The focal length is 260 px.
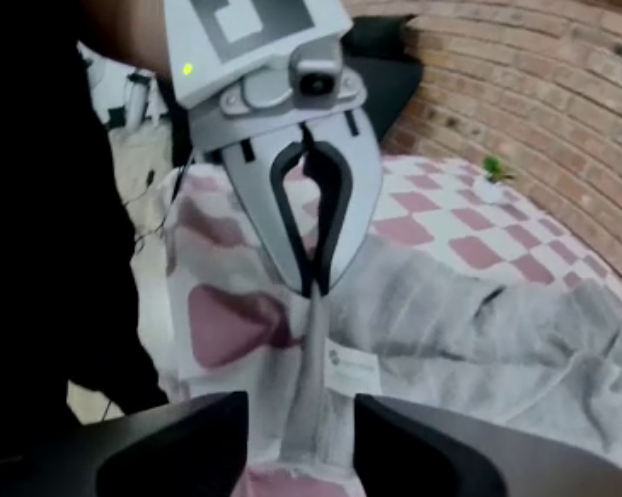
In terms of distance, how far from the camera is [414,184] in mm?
492

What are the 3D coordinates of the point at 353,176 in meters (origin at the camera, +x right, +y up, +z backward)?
(0.025, 0.043, -0.151)

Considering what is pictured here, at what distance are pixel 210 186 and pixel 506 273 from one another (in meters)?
0.454

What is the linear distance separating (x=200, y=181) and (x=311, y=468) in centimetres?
40.5

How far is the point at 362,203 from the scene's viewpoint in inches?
6.05

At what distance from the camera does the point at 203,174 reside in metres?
0.413

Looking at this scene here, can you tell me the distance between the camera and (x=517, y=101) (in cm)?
55.0

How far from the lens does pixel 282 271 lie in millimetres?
153

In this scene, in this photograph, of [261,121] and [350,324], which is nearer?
[261,121]

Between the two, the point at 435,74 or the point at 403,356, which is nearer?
the point at 403,356

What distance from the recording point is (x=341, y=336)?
0.677 feet

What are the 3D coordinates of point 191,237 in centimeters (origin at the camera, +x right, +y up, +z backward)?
(-13.8, 1.4, -28.2)

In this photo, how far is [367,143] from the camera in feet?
0.493

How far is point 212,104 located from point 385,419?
16.9cm

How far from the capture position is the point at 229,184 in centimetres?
39.2

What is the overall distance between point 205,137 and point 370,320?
190 mm

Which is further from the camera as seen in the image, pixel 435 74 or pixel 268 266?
pixel 435 74

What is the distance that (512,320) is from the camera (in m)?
0.215

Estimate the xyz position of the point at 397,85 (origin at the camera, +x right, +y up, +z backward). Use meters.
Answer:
(0.289, 0.546, -0.773)

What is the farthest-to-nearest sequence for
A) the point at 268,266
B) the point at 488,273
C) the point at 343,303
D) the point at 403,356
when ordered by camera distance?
the point at 488,273 → the point at 268,266 → the point at 343,303 → the point at 403,356

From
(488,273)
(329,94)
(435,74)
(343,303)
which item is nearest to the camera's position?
(329,94)

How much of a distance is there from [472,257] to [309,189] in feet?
0.864

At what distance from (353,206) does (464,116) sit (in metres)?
0.823
